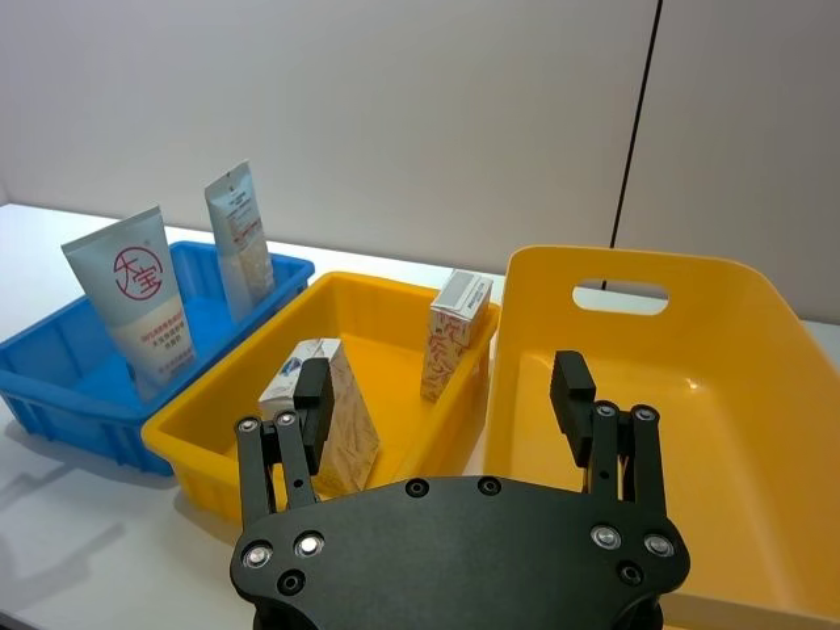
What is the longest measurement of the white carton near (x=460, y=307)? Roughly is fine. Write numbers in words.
Ten centimetres
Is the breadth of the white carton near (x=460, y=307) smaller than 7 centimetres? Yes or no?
Yes
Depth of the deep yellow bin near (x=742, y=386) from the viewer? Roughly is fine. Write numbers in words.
Forty-one centimetres
